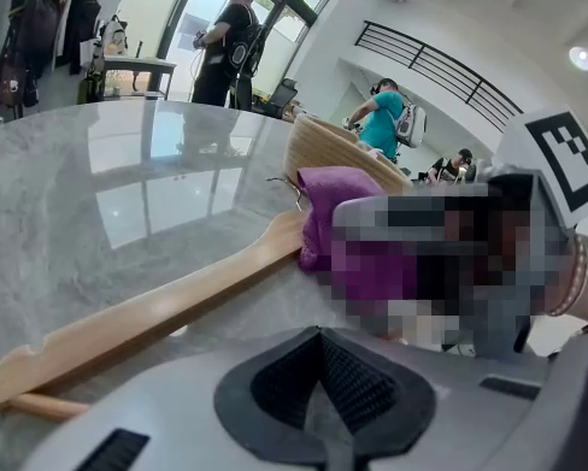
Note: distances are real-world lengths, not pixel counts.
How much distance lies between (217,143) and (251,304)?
0.269 m

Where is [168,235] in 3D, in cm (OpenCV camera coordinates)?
(-9.2, 0.0, 12.2)

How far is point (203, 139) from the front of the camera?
0.863 feet

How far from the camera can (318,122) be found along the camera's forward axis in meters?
0.282

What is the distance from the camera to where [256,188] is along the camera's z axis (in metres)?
0.219

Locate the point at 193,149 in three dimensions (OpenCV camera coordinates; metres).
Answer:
(-0.140, -0.117, 0.226)

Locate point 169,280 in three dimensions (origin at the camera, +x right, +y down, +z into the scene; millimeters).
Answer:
(-76, 26, 99)

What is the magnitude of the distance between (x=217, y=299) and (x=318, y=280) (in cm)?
8.1

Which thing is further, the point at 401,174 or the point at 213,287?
the point at 401,174

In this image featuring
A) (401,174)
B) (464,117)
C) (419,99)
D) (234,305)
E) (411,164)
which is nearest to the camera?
(234,305)

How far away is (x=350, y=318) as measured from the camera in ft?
0.426

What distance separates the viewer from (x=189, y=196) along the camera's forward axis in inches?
6.28

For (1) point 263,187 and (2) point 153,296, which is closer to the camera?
(2) point 153,296

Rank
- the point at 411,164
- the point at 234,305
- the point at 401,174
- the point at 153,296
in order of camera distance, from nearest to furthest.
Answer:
the point at 153,296
the point at 234,305
the point at 401,174
the point at 411,164

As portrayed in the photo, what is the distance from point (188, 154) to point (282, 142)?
0.921ft

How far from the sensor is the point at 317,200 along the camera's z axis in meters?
0.136

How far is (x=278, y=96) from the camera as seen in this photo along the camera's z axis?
9.371 ft

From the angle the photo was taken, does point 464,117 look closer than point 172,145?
No

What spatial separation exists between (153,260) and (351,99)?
22.959ft

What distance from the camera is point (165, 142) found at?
21.1cm

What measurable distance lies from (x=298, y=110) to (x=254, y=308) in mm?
4450

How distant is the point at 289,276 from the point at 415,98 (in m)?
5.204

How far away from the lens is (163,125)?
245mm
